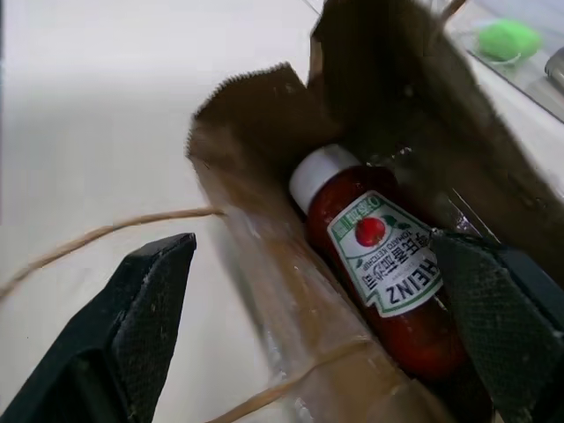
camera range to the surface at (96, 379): 5.7 centimeters.
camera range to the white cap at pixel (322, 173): 19.8 centimeters.
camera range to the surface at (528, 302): 6.3 centimeters.
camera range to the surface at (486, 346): 7.6 centimeters.
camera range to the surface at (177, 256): 8.7 centimeters.
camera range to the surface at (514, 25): 47.3 centimeters.
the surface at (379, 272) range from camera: 16.4 centimeters.
